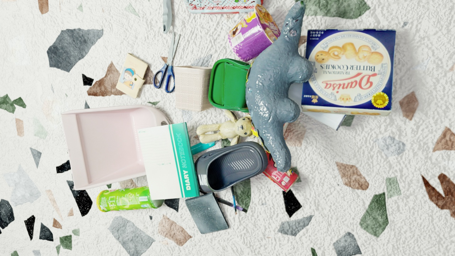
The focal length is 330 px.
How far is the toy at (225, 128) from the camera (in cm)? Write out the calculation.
Edge pixels: (199, 139), (251, 119)
Real span ≈ 14.7 cm
Span in pixels = sqrt((251 - 199)^2 + (139 - 119)^2) = 56 px
Depth = focal length * real span / span in pixels = 330 * 14.7 / 56 = 86.6 cm
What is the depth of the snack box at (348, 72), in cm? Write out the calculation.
Edge pixels: (303, 84), (392, 84)
Real span ≈ 19.3 cm
Span in pixels = 392 - 303 = 89 px
Depth = focal length * real span / span in pixels = 330 * 19.3 / 89 = 71.6 cm
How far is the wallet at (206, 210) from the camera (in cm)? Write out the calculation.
Edge pixels: (198, 196), (214, 231)
Real span ≈ 11.2 cm
Span in pixels = sqrt((214 - 198)^2 + (231 - 196)^2) = 38 px
Depth = focal length * real span / span in pixels = 330 * 11.2 / 38 = 97.3 cm
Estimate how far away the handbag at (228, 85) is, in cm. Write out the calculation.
Edge pixels: (229, 58), (229, 110)
Real span ≈ 13.2 cm
Span in pixels = 110 - 58 = 52 px
Depth = focal length * real span / span in pixels = 330 * 13.2 / 52 = 83.8 cm
